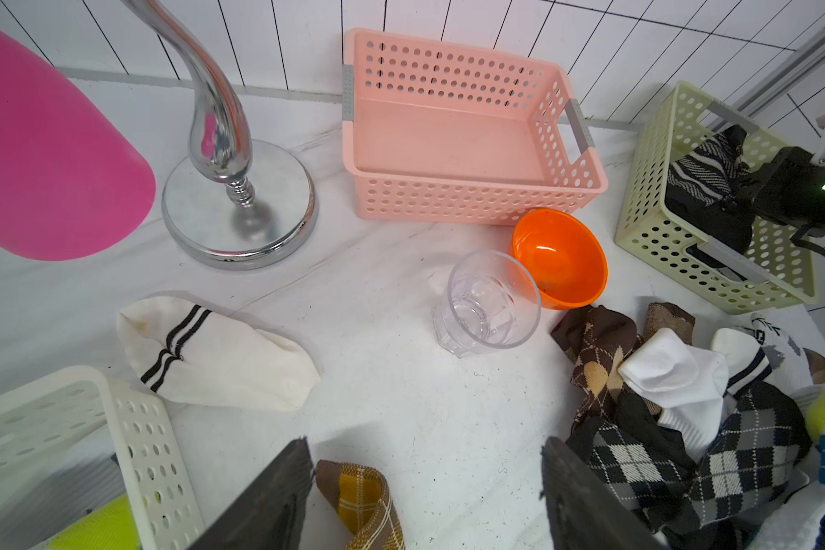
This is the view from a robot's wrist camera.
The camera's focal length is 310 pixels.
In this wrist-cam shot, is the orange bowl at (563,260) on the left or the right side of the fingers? right
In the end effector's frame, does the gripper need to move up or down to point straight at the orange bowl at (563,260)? down
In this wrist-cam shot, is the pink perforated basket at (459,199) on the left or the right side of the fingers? right
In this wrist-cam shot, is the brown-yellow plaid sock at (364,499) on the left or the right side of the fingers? left
